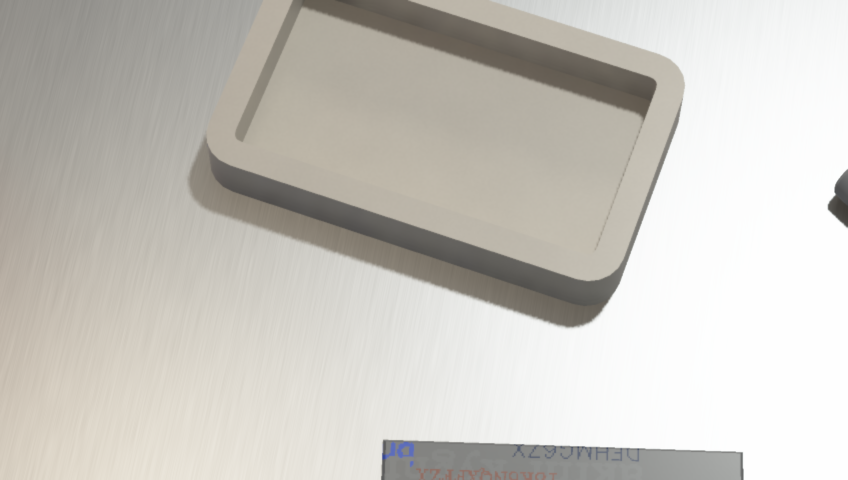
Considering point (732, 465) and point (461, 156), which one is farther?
point (461, 156)

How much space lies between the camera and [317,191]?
70.6 cm

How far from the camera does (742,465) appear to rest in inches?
26.05

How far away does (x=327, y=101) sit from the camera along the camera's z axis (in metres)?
0.730

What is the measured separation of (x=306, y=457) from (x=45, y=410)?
65 millimetres

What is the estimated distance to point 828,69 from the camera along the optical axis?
2.420ft

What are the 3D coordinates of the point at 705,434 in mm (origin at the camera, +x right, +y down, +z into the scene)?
(68, 47, 695)

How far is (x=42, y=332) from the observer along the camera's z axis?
70.6cm

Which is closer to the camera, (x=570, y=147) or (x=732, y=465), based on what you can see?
(x=732, y=465)

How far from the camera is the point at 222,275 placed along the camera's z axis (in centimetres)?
71.3

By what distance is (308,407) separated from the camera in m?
0.698

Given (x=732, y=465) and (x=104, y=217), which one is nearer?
(x=732, y=465)

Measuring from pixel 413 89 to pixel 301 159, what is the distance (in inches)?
1.36

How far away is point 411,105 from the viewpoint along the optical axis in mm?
730

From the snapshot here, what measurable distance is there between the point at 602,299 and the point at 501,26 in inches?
2.94

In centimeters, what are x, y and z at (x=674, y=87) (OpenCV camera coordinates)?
(6.3, -3.8, 71.8)

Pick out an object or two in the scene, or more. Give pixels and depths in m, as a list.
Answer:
- tray [453,134]: 0.726 m

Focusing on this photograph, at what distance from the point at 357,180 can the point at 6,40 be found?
10.4 centimetres
